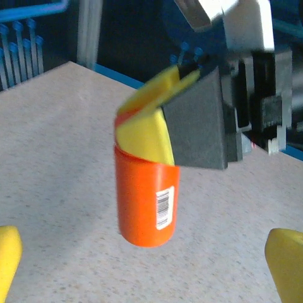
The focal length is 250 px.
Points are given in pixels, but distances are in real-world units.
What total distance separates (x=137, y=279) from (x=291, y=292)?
258 millimetres

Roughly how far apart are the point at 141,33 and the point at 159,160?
58.5 centimetres

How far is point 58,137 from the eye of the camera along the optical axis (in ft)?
1.488

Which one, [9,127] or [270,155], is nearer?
[9,127]

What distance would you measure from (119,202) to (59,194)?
20.1cm

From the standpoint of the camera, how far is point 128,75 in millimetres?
723

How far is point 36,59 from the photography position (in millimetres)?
568

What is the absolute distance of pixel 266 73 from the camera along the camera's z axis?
0.135m

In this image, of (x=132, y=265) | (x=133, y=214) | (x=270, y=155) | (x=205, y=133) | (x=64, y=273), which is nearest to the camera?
(x=205, y=133)

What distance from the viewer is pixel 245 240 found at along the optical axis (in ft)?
1.258

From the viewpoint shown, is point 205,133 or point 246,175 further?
point 246,175

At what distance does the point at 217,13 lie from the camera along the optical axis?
0.152 m

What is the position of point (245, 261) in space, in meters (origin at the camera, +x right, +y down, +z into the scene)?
(0.135, 0.157, 0.357)

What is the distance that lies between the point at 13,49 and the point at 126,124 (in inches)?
19.15

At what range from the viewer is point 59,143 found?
1.452ft

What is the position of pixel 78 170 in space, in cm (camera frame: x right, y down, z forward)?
(-12.4, 3.2, 40.7)

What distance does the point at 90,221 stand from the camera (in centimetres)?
34.4
